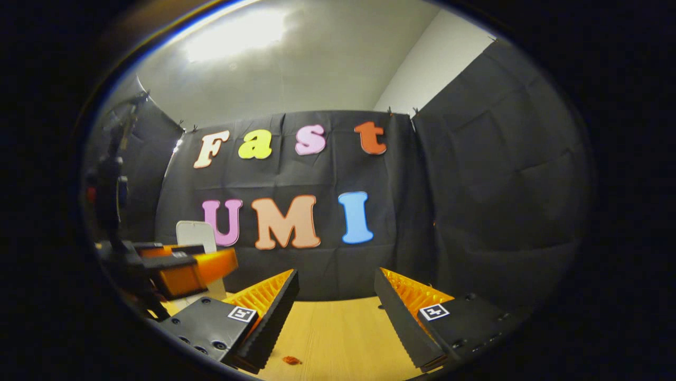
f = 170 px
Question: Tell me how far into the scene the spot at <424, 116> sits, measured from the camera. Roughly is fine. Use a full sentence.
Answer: The spot at <424, 116> is at a depth of 110 cm.

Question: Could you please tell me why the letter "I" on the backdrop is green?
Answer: The letter "I" is actually blue, not green.

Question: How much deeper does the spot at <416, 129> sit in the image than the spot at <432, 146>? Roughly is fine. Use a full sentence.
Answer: Subtracting the depth of the spot at <432, 146> from that of the spot at <416, 129> gives 19 cm.

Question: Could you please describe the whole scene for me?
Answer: A wide, fisheye view shows two gripper fingers with orange ribbed inner parts and black edges reaching over a light wooden surface. Behind them, black cloth hangs with colourful letters on it, and another orange and black device is visible on the left. A bright light shines on the ceiling above.

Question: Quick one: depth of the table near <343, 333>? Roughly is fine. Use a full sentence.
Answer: The table near <343, 333> appears at a camera distance of 52 cm.

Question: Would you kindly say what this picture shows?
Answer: It shows a gripper's view of a wooden surface in front of a black cloth backdrop with colourful letters spelling "Fast UMI".

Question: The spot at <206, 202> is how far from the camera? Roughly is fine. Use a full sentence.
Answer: The spot at <206, 202> sits 95 cm from the camera.

